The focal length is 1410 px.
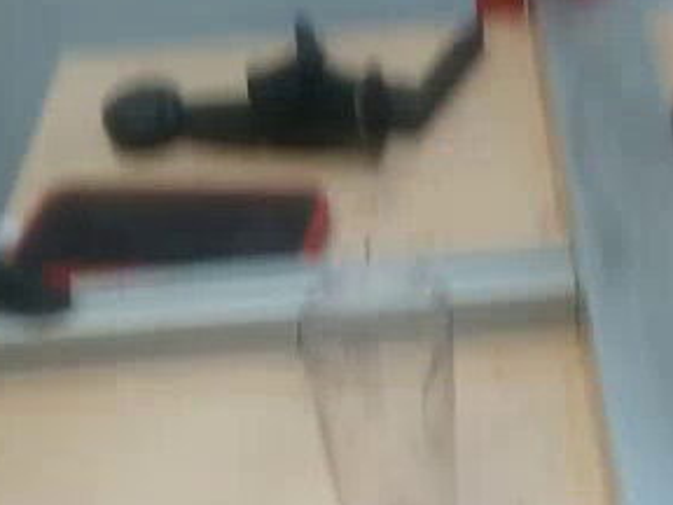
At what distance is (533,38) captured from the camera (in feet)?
2.442

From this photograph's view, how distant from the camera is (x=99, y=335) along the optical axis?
61.1cm

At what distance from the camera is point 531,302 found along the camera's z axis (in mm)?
598

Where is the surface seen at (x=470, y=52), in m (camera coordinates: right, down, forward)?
(0.074, -0.110, 0.784)

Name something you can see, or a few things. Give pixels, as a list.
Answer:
- clear measuring glass (384, 431)

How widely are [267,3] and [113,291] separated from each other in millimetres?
400

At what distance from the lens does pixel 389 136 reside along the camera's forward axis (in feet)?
2.414

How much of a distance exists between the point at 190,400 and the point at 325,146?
0.185 meters

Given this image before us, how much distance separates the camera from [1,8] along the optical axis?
1029 millimetres

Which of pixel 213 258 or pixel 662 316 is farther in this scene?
pixel 213 258

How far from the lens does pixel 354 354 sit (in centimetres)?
45.1

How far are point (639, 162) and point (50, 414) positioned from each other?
27.4 centimetres

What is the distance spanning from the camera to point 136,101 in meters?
0.752

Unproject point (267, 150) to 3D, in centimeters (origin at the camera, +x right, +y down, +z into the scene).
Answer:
(-3.6, -5.3, 74.0)

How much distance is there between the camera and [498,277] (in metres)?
0.602

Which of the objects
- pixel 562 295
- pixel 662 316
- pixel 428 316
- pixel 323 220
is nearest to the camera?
pixel 428 316

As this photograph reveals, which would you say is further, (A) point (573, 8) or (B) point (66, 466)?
(A) point (573, 8)

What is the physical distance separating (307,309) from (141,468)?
0.144 m
